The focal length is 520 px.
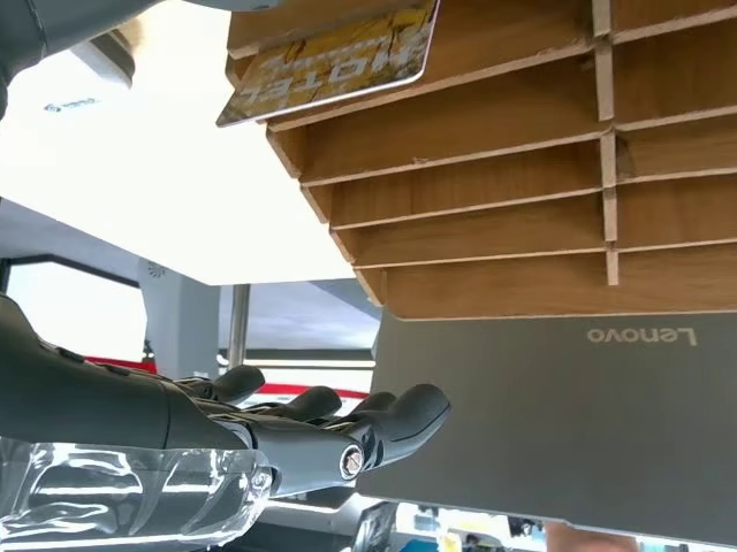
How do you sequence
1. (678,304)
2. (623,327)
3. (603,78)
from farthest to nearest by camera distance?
(623,327) → (678,304) → (603,78)

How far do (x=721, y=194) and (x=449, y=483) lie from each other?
0.714 feet

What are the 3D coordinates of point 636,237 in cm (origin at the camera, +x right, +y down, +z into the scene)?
(8.1, -1.2, 16.4)

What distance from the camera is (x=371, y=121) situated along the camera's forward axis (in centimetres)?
16.9

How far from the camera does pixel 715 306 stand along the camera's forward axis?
0.17 m

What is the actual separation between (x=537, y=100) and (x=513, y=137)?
0.01 meters

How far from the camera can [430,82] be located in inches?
5.30

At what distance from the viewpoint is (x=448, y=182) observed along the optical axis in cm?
17.6

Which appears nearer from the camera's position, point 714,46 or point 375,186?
point 714,46

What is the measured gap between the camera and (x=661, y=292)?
18.0 centimetres

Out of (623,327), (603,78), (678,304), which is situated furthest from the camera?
(623,327)

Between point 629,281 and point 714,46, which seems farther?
point 629,281

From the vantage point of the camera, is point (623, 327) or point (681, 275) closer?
point (681, 275)

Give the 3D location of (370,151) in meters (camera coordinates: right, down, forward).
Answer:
(0.000, -0.040, 0.165)

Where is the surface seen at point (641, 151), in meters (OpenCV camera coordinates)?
(0.074, -0.034, 0.147)

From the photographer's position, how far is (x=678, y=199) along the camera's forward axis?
161 millimetres

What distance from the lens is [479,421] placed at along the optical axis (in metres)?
0.32

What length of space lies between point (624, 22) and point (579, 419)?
23.4cm

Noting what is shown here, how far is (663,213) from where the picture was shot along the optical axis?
162 mm

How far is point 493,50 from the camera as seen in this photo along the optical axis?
12.8cm

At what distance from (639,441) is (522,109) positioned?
213 millimetres

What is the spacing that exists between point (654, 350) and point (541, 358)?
0.06m
